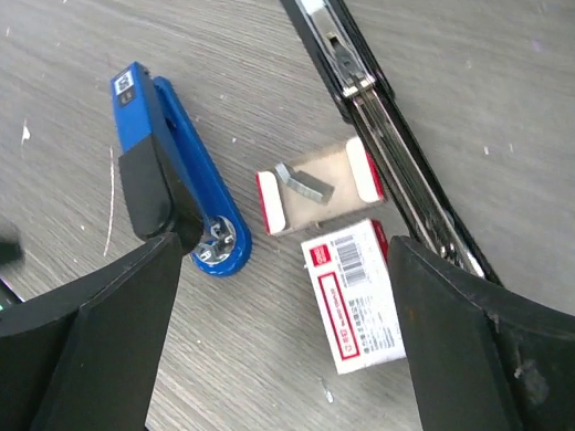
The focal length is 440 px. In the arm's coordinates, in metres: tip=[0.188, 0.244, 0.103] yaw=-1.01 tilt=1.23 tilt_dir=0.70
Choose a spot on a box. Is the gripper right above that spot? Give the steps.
Box: at (345, 260)
Where the gripper would land: (342, 275)
Error right in the image ≈ 0.003 m
Error up in the image ≈ 0.008 m
Image right, in the arm's axes = (cos(yaw), sin(yaw)) = (cos(-1.01), sin(-1.01)) = (0.532, -0.847)
Image up, in the arm's axes = (-sin(yaw), cos(yaw)) = (0.847, 0.532)
Move = error right × image right + error up × image up = 0.003 × (0.532, -0.847) + 0.008 × (0.847, 0.532) = (0.008, 0.002) m
Goal = tip + move = (0.188, 0.244) + (0.008, 0.002) = (0.196, 0.246) m
Length of the move = √(0.008² + 0.002²) = 0.008 m
Lined up (within 0.02 m)? 0.008 < 0.02, so yes
